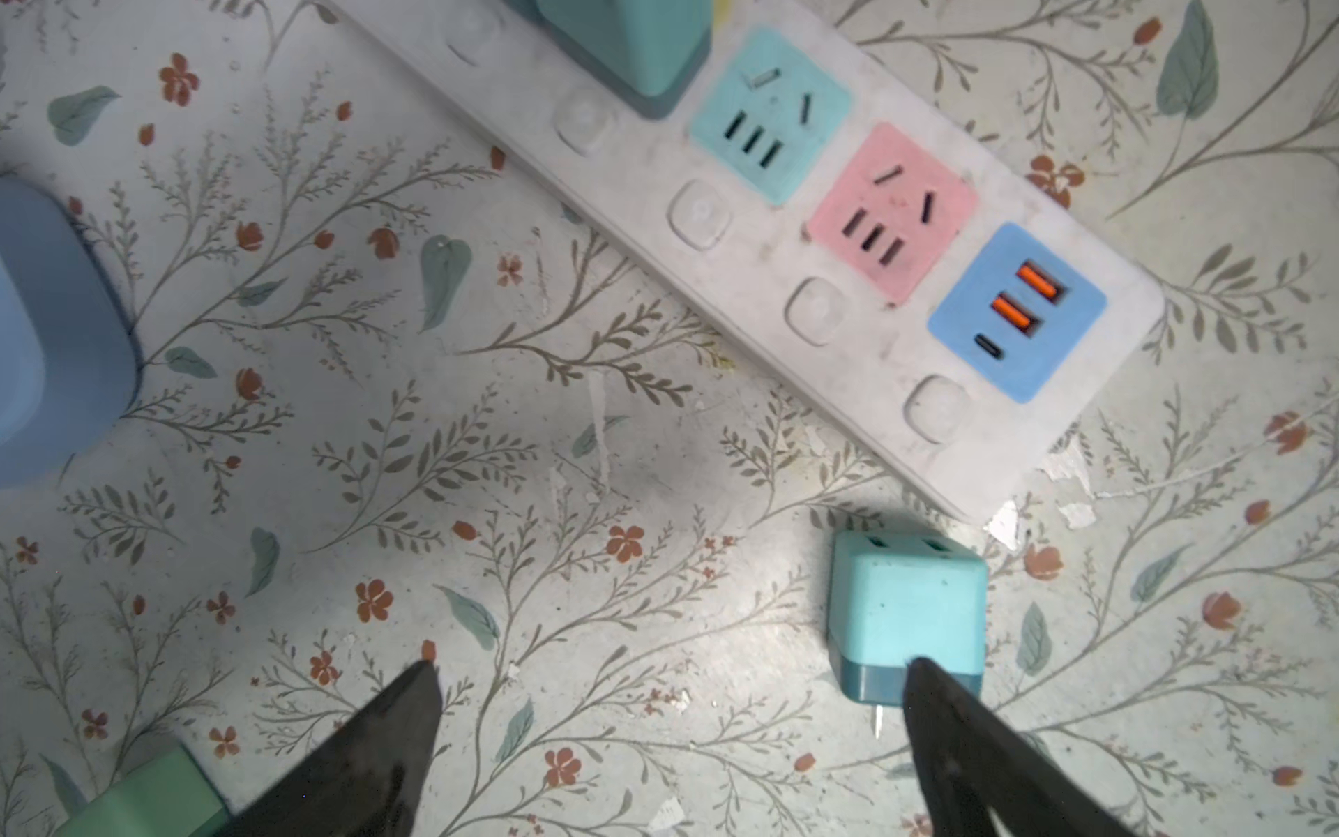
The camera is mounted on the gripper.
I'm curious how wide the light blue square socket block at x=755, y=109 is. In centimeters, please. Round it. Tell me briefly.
Looks like 3 centimeters.

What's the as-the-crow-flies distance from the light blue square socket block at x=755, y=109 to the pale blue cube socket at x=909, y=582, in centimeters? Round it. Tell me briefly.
Around 14 centimeters.

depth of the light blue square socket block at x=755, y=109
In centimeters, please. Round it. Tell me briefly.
13 centimeters, roughly.

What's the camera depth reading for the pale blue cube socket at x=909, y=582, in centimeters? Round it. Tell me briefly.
Roughly 14 centimeters.

